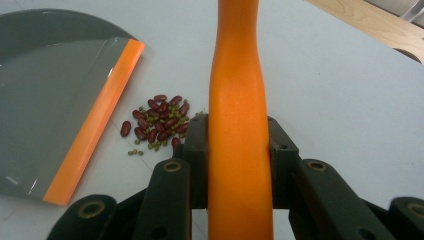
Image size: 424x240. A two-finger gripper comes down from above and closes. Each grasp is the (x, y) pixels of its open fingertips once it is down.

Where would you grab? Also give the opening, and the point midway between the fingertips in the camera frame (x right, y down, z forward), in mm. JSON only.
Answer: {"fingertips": [[85, 108], [123, 117]], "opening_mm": 41, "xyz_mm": [-104, -7, 210]}

